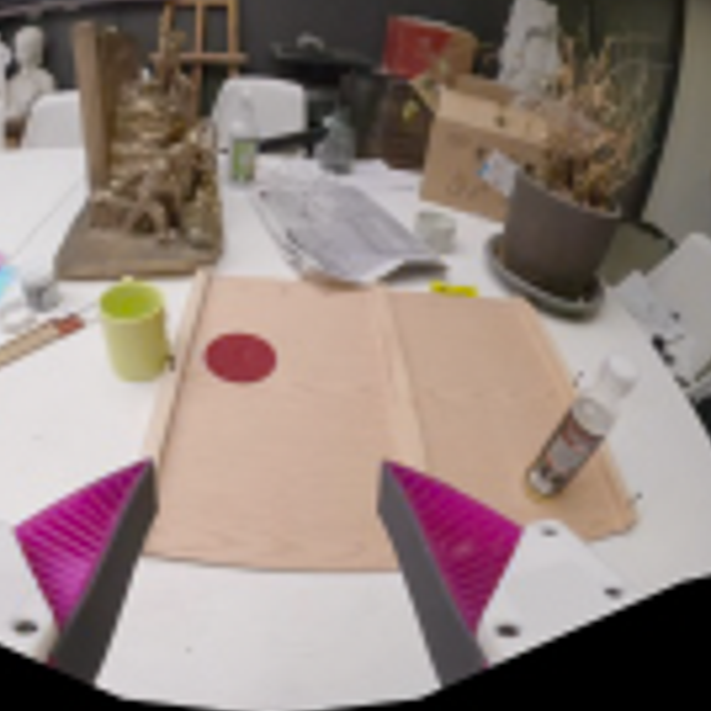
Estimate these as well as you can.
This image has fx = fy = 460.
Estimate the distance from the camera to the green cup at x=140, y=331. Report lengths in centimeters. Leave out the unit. 46.1
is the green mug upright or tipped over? the green mug is standing upright.
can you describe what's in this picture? a gripper with pink and grey fingers reaches over a white table with a wooden board, a red circle, a green mug, a bottle, a sculpture and a potted plant with dry stems.
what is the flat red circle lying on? the light wooden board
